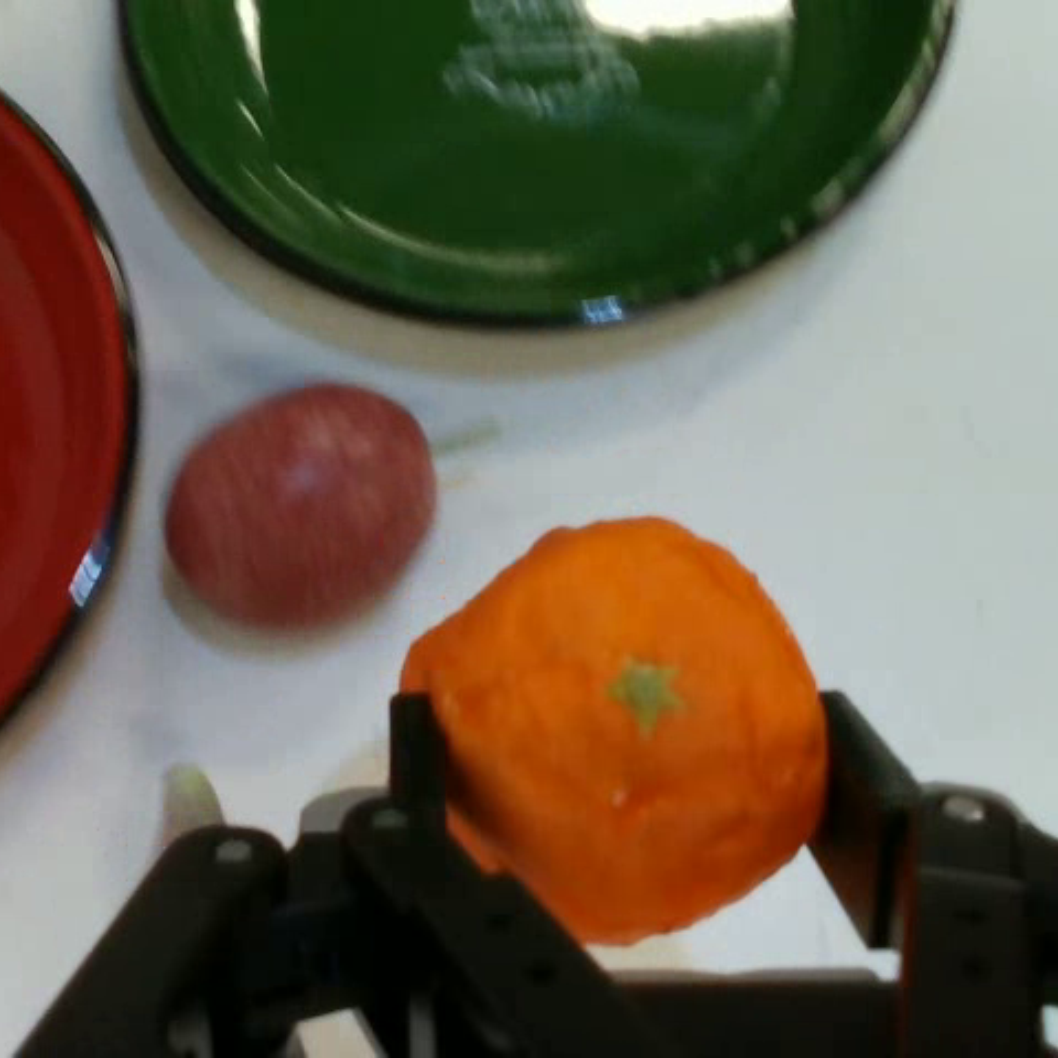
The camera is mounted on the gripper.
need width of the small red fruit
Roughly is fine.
0.07 meters
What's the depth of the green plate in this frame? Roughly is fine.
0.38 meters
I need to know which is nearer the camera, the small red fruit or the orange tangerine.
the orange tangerine
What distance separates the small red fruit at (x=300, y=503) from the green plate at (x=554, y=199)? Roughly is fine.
0.13 meters
